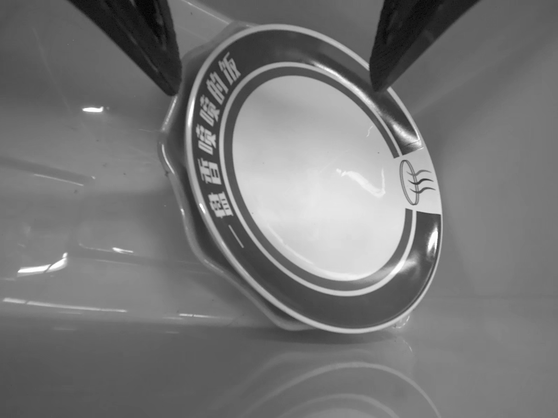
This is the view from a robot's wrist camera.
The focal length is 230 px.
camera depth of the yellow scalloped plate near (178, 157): 107 millimetres
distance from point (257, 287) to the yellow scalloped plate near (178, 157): 64 millimetres
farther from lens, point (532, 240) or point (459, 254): point (459, 254)
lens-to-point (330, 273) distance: 119 millimetres
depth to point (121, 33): 69 millimetres
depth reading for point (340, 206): 138 millimetres
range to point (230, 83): 123 millimetres
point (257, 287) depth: 98 millimetres
